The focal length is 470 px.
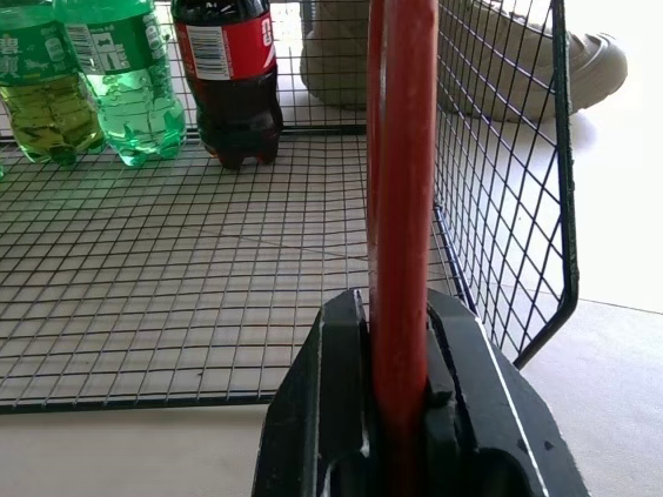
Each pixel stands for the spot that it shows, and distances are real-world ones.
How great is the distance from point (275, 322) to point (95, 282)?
0.338 feet

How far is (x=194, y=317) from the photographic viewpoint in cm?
22.3

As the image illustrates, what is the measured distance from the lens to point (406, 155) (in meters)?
0.056

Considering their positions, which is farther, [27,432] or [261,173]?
[261,173]

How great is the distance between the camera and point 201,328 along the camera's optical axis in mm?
217

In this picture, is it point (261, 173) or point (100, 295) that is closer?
point (100, 295)

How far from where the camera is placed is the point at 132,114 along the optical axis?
0.317 meters

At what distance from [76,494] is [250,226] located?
163 millimetres

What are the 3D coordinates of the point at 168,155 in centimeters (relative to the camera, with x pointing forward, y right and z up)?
(34.7, -12.1, 6.9)

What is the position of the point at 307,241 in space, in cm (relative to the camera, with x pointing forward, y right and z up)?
(26.7, -1.4, 0.4)

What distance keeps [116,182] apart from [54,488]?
21.7cm

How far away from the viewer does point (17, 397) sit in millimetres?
189

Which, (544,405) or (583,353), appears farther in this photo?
(583,353)

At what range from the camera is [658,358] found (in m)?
0.195

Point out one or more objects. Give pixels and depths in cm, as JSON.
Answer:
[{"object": "red handle", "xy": [402, 190], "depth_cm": 5.6}]

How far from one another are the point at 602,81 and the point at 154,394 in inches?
15.16

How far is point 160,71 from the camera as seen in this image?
1.025ft

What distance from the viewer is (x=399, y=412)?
6.0 cm
